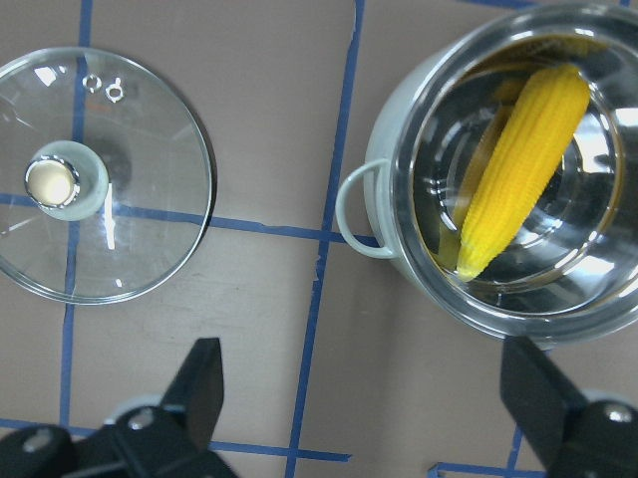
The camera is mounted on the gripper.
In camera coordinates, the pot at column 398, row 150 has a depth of 30.7 cm.
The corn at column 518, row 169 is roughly 4.9 cm across.
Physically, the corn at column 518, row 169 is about 19.2 cm in length.
